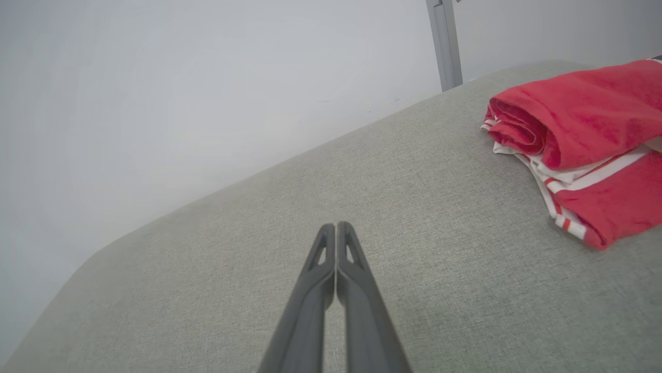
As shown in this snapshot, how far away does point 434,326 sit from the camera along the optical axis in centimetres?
17.6

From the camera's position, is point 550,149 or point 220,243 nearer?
point 550,149

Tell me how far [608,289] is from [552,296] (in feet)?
0.102

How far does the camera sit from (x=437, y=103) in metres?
0.400

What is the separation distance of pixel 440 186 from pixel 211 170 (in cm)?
60.4

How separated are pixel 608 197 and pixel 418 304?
0.511 feet

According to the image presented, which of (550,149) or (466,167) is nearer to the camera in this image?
(550,149)

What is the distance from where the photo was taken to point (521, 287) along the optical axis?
0.169 m

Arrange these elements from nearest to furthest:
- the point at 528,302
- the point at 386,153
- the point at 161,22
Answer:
1. the point at 528,302
2. the point at 386,153
3. the point at 161,22

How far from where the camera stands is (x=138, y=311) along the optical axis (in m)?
0.315

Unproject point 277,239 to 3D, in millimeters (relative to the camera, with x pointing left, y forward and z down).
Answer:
(61, 300, 63)

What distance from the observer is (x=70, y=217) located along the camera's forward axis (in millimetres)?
755

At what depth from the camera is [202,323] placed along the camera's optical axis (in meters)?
0.258

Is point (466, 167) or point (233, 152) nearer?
point (466, 167)

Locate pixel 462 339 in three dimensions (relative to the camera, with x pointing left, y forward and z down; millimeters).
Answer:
(-86, 165, 101)

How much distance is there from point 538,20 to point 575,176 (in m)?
0.617

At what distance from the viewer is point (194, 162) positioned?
66.8 centimetres

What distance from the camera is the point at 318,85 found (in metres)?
0.581

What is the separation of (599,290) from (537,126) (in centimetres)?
12.9

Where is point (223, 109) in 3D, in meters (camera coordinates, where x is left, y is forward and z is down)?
(0.250, 0.597, -0.177)

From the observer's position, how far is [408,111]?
0.428 m

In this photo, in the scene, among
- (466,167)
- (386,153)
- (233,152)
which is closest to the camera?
(466,167)

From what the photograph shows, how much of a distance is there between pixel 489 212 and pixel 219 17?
566 mm
